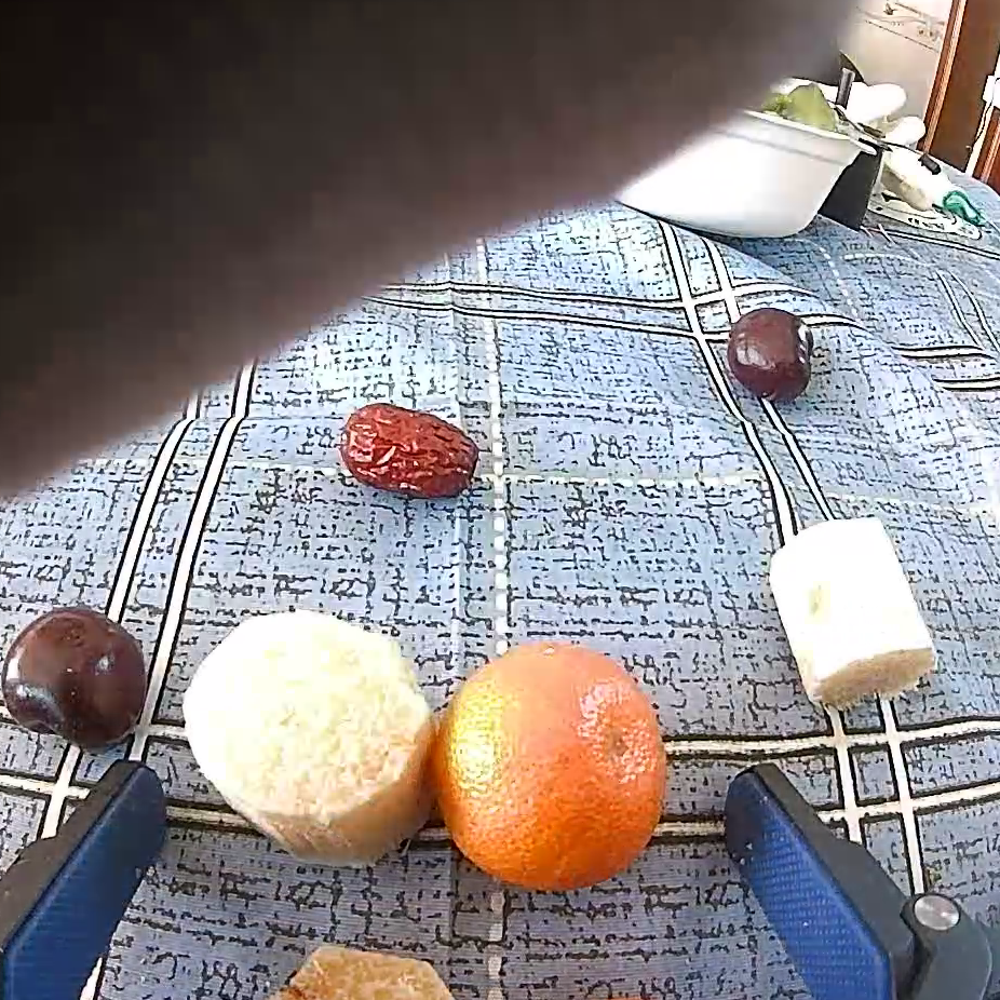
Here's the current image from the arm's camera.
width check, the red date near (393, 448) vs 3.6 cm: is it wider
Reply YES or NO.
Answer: NO
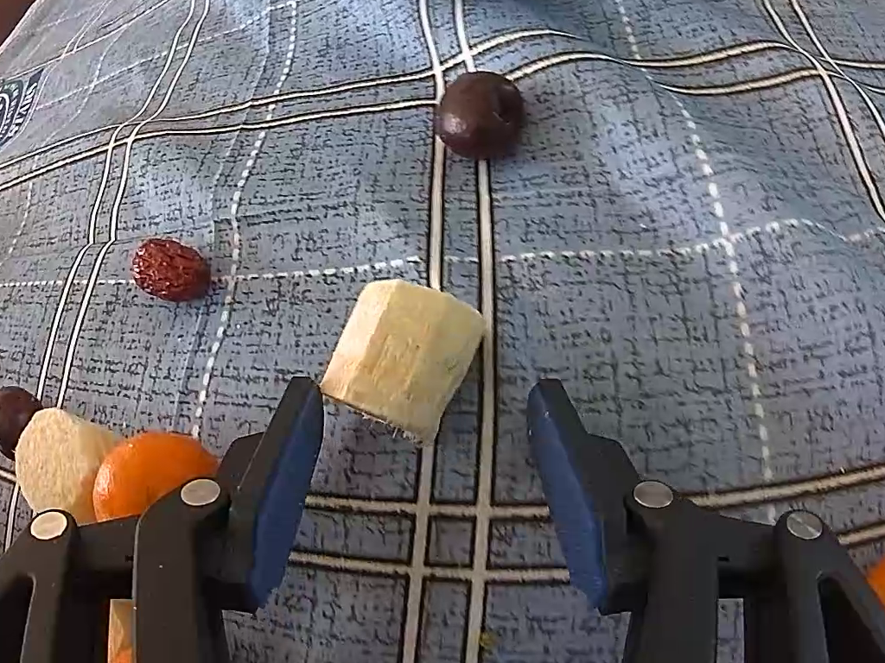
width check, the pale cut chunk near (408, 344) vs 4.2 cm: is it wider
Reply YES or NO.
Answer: NO
